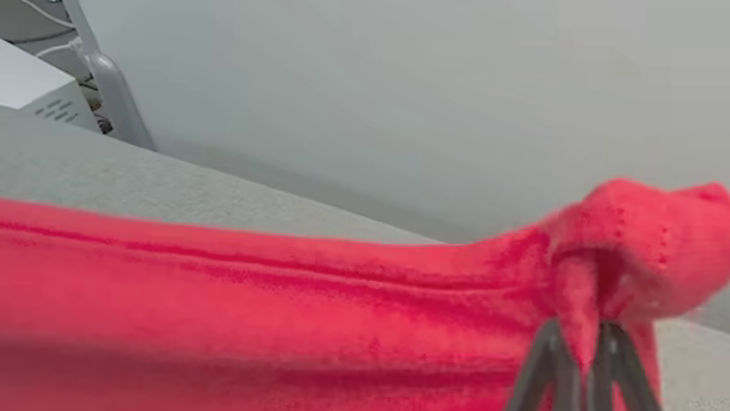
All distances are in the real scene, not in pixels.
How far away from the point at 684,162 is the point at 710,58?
0.100 m

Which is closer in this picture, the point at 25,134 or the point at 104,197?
the point at 104,197

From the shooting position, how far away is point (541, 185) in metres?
0.656

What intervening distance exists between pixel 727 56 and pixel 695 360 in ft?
0.767

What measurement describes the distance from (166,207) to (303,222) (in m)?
0.103

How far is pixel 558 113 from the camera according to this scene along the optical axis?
590 millimetres

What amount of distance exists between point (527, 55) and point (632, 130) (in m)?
0.110

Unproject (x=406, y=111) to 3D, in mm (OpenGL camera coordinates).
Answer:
(43, 94, -703)

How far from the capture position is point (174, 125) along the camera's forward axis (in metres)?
0.966

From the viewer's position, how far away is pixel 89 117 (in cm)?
112.0

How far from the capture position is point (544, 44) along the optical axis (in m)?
0.556

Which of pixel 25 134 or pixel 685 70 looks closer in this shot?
pixel 685 70

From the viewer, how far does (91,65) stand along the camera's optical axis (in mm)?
949

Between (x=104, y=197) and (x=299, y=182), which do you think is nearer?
(x=104, y=197)

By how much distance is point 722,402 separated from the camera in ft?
1.204

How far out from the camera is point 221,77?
841 mm

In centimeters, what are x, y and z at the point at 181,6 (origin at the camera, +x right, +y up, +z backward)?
(-18.3, 20.7, -80.2)

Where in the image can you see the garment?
(653, 236)
